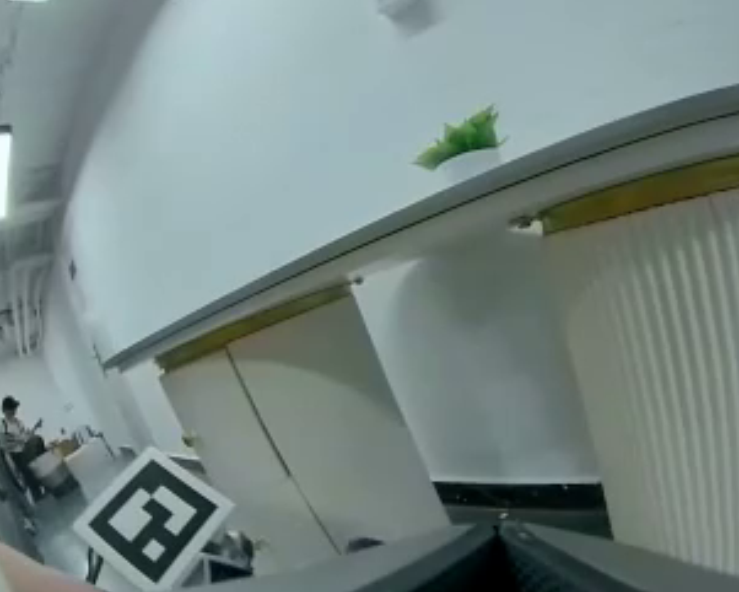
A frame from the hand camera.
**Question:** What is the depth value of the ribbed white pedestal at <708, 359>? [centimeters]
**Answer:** The ribbed white pedestal at <708, 359> appears at a camera distance of 18.9 centimeters.

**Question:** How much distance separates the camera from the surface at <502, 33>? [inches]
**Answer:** The camera is separated from the surface at <502, 33> by 25.1 inches.

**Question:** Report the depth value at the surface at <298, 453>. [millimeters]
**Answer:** The distance between the lens and the surface at <298, 453> is 579 millimeters.

